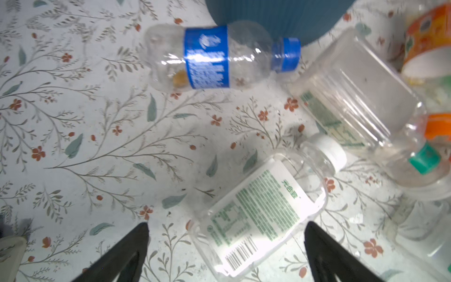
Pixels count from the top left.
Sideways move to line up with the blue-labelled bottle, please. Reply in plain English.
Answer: Measured left/right from the fingertips, the blue-labelled bottle sits 0.3 in to the right.
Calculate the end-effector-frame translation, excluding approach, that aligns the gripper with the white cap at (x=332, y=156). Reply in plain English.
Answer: Centering the claw on the white cap at (x=332, y=156) means moving it 3.9 in to the right and 0.5 in up.
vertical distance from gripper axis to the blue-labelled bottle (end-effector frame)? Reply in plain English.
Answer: Seen from the wrist camera, the blue-labelled bottle sits off the gripper axis vertically, at 3.5 in up.
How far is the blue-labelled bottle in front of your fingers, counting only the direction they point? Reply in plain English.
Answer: The along-axis distance from the fingertips to the blue-labelled bottle works out to 4.0 in.
